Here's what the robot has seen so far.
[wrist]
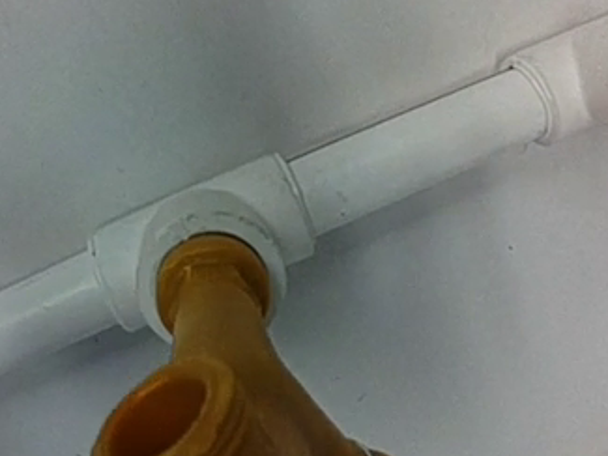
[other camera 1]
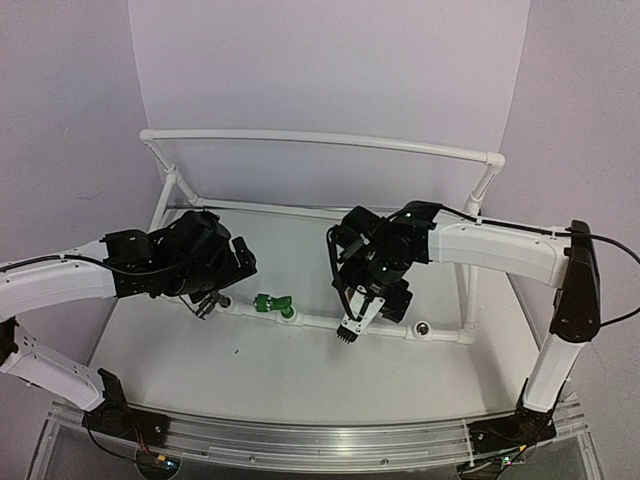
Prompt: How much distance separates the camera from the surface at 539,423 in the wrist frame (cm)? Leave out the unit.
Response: 39

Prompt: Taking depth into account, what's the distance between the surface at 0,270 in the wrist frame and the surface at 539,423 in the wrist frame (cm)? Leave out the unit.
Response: 34

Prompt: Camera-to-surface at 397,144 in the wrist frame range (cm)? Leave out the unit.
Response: 19

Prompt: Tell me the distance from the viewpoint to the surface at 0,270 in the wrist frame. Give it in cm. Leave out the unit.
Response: 20

